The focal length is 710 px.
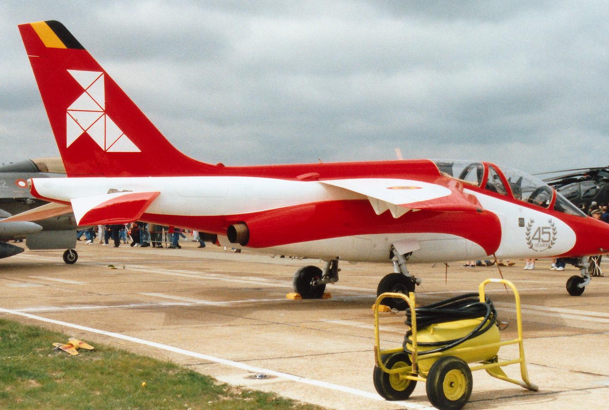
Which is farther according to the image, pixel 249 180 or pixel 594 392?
pixel 249 180

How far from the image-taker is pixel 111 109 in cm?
1228

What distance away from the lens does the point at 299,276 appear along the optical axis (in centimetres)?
1436

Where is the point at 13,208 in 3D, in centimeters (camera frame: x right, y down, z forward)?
(-894, 11, 2205)

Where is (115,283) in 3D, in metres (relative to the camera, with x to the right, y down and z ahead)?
(-4.58, 1.91, 17.36)

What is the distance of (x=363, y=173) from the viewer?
12.9 m

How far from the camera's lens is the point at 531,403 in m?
6.09

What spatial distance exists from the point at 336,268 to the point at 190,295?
3.17 meters

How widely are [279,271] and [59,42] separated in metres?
11.5

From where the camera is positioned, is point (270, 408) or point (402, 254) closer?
point (270, 408)

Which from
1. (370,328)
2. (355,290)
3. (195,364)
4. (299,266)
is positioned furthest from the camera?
(299,266)

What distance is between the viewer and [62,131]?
12.2 meters

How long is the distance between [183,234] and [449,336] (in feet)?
119

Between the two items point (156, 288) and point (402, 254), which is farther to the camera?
point (156, 288)

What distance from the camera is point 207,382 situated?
655 centimetres

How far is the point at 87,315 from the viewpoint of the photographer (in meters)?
11.6

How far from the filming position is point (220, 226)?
39.7ft

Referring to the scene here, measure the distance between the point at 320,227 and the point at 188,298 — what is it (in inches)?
144

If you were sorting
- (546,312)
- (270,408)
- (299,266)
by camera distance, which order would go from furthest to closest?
(299,266)
(546,312)
(270,408)

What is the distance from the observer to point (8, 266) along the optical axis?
2321 cm

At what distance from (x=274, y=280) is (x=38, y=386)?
40.1 feet

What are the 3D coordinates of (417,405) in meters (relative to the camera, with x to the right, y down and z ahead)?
(0.97, 1.70, 6.08)

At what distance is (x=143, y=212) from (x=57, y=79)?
315 centimetres
